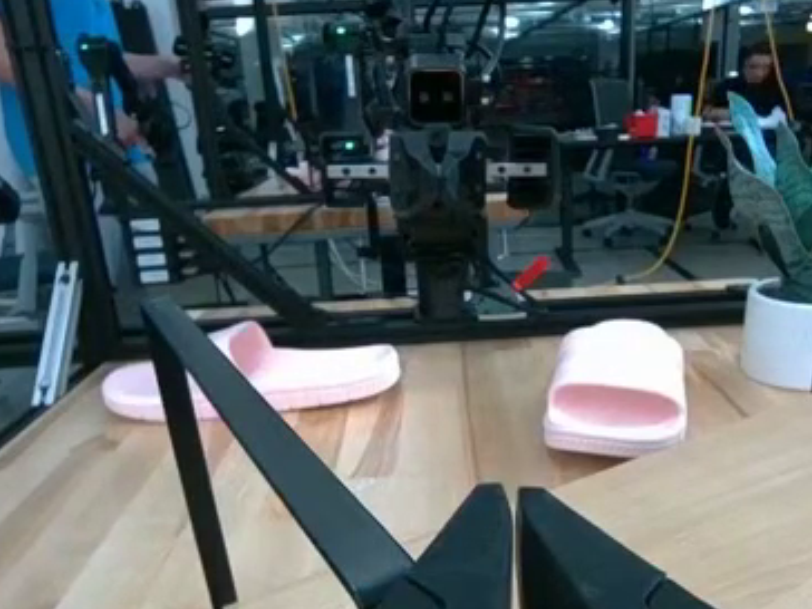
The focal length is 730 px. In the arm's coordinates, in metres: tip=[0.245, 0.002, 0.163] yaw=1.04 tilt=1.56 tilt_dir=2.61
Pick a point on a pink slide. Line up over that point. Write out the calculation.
Pink slide: at (619, 382)
Where the gripper would land: below the picture
Offset right in the picture: about 0.096 m
Offset up in the picture: about 0.384 m
Picture right, in the arm's axes = (cos(yaw), sin(yaw)) = (cos(1.04), sin(1.04)) = (0.506, 0.862)
Picture up, in the arm's axes = (-sin(yaw), cos(yaw)) = (-0.862, 0.506)
Move = offset right * picture right + offset up * picture up = 0.096 * (0.506, 0.862) + 0.384 * (-0.862, 0.506) = (-0.282, 0.277) m
Target = tip + move = (0.245, 0.002) + (-0.282, 0.277) = (-0.037, 0.279) m
Length of the move = sqrt((-0.282)^2 + 0.277^2) = 0.395 m
Lined up already (within 0.02 m)? 0.395 >= 0.02, so no
